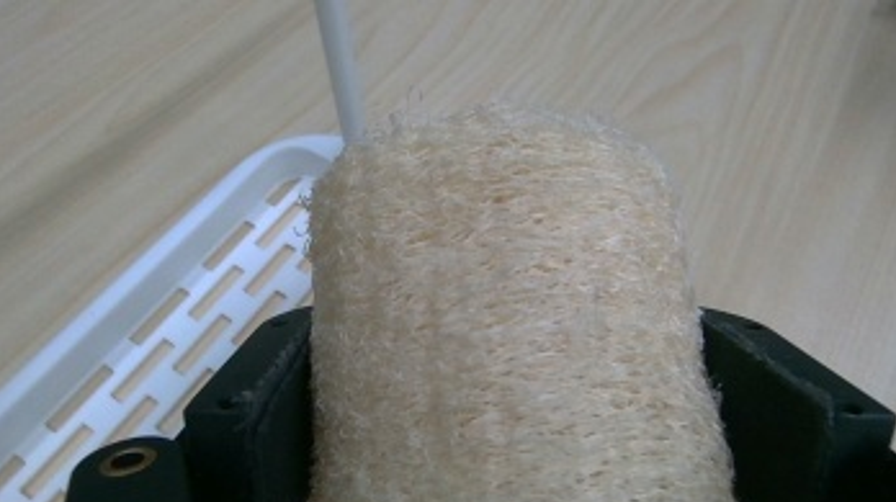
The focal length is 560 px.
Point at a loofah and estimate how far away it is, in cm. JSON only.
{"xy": [521, 495], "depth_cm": 5.1}
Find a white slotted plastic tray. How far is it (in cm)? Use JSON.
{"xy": [104, 390], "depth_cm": 16.5}
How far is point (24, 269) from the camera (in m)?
0.184
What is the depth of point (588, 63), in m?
0.240
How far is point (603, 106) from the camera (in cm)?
22.8
